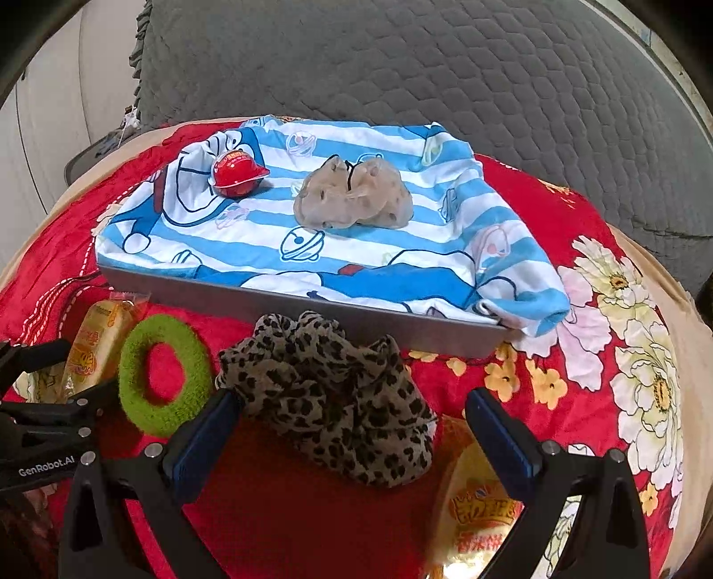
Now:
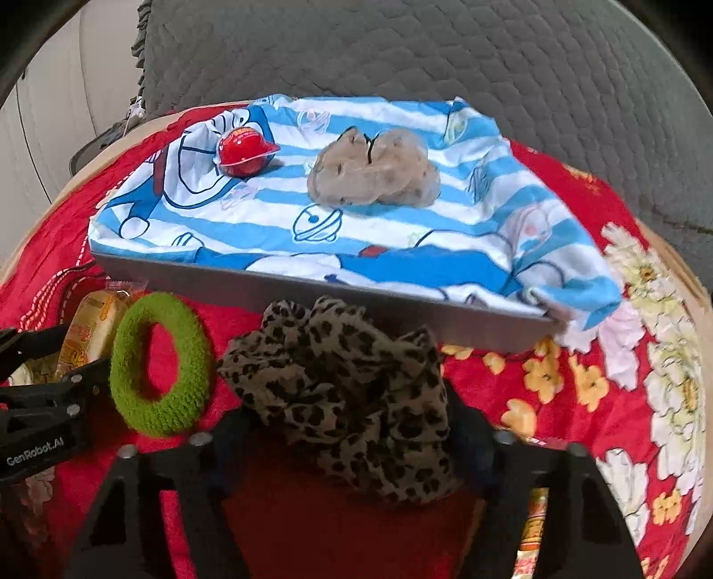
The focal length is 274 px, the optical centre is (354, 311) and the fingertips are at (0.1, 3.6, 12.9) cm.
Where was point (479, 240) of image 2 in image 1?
[446, 257]
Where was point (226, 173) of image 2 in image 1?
[219, 194]
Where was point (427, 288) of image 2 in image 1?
[393, 303]
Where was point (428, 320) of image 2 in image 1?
[394, 329]
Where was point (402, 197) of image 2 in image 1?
[378, 220]
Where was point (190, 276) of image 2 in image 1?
[191, 291]
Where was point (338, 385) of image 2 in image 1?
[320, 382]
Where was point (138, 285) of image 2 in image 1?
[141, 296]
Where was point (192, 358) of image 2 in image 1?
[196, 364]
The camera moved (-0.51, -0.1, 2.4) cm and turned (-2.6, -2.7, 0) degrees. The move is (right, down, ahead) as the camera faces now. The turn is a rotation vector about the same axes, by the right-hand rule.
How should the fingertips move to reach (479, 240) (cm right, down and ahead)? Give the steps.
Match in image 1: (446, 257)
Lens distortion: too large to triangulate
Depth ≈ 17.2 cm
Right of the camera ≈ 8.7 cm
Down from the camera ≈ -4.9 cm
From the fingertips = (right, down, depth) - fingertips = (8.7, -4.9, 17.2) - (0.1, 3.6, 12.9) = (8.6, -8.5, 4.3) cm
Between the fingers? no
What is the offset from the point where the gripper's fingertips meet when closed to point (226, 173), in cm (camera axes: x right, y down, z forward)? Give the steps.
Match in image 1: (219, 194)
Lens distortion: too large to triangulate
Depth ≈ 21.1 cm
Right of the camera ≈ -11.9 cm
Down from the camera ≈ -12.8 cm
From the fingertips = (right, down, depth) - fingertips = (-11.9, -12.8, 21.1) - (0.1, 3.6, 12.9) = (-12.0, -16.4, 8.2) cm
Between the fingers? no
